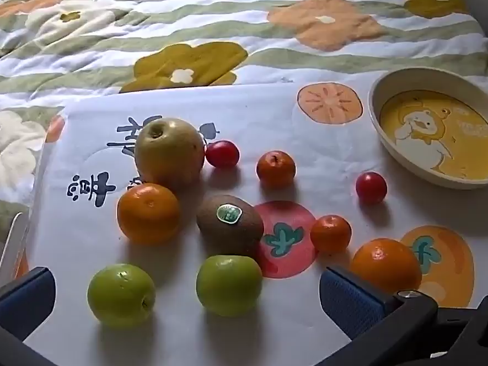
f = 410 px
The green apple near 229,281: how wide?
5.2 centimeters
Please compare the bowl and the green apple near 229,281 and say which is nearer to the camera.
The green apple
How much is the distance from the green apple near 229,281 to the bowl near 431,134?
31.2 centimeters
